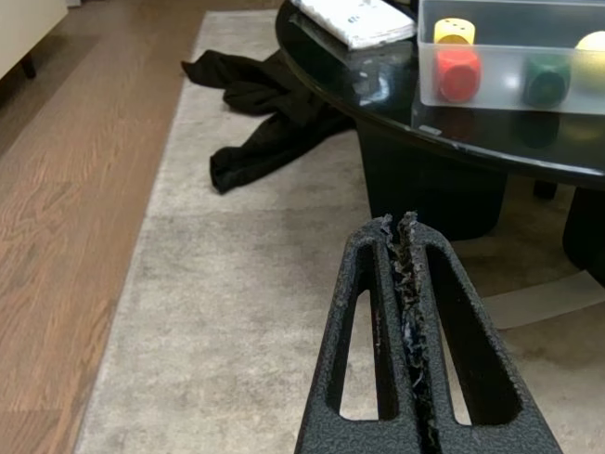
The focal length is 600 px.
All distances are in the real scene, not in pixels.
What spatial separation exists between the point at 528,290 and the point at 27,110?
4.428 ft

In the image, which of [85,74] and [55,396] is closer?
[55,396]

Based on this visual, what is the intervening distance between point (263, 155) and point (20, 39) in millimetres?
788

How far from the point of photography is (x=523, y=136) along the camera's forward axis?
638 mm

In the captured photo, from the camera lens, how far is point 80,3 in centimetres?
234.1

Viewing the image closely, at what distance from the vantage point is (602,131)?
0.64m

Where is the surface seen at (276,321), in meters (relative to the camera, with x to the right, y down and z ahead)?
(-0.044, 0.155, 1.008)

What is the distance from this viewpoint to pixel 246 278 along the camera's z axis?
109.2 centimetres

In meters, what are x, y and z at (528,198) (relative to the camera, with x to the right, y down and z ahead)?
(0.466, -0.061, 1.234)

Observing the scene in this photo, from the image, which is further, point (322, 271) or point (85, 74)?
point (85, 74)

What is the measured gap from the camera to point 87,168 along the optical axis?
4.651 feet

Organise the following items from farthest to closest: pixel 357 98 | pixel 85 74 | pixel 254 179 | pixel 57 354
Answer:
1. pixel 85 74
2. pixel 254 179
3. pixel 57 354
4. pixel 357 98

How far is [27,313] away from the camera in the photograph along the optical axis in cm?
105.8

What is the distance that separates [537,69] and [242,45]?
1.47 m

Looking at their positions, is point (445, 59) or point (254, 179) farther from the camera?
point (254, 179)

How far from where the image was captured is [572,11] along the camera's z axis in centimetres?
74.8

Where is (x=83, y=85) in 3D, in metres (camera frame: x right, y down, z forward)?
(-0.617, -0.398, 1.773)

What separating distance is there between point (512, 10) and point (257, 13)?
1.59m

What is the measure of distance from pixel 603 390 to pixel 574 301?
0.18m

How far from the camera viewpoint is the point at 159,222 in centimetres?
124.3

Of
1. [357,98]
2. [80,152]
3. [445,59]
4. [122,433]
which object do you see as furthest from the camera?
[80,152]

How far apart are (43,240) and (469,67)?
904 mm

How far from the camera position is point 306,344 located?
960mm
